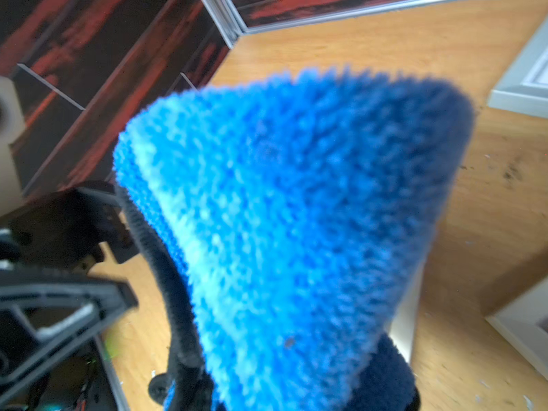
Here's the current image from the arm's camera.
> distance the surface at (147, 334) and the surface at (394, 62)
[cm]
Straight line: 53.5 centimeters.
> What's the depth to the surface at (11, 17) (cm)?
It's about 35.7 centimeters away.
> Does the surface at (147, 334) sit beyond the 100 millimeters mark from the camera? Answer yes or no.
yes
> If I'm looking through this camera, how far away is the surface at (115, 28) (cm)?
It's 46.9 centimeters away.
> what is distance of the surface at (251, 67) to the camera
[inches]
21.1 inches.
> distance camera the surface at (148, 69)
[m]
It's roughly 0.534 meters from the lens.
